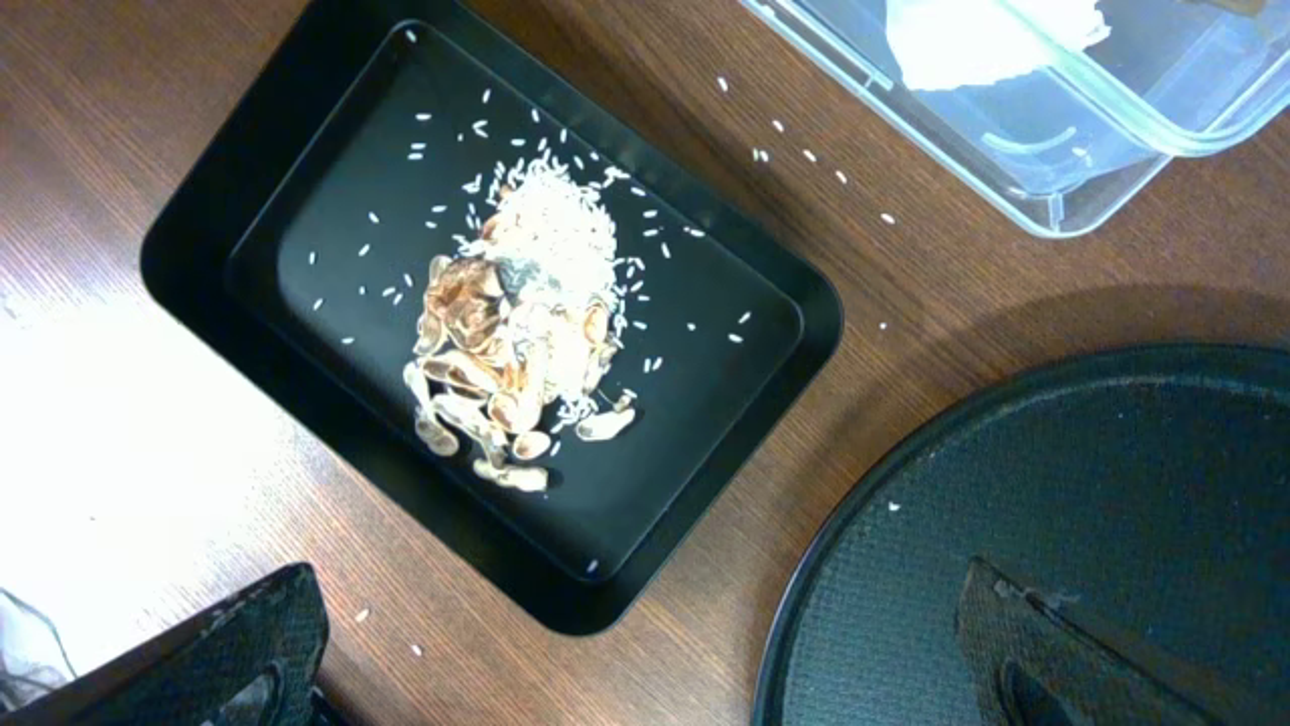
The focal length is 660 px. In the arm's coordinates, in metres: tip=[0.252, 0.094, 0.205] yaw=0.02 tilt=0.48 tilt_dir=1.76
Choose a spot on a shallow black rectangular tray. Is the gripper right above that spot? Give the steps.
Shallow black rectangular tray: pixel (307, 172)
Going straight down, the gripper lands at: (684, 444)
Offset right in the picture ≈ -0.189 m
Offset up in the picture ≈ 0.133 m
Picture right, in the arm's axes = (cos(yaw), sin(yaw)) = (cos(0.02), sin(0.02)) = (1.000, 0.020)
Picture up, in the arm's axes = (-sin(yaw), cos(yaw)) = (-0.020, 1.000)
Move = offset right × picture right + offset up × picture up = -0.189 × (1.000, 0.020) + 0.133 × (-0.020, 1.000) = (-0.192, 0.129) m
Goal = tip + move = (0.252, 0.094) + (-0.192, 0.129) = (0.060, 0.223) m
Distance to move = √((-0.192)² + 0.129²) = 0.231 m
Lined up (within 0.02 m)? 0.231 ≥ 0.02, so no
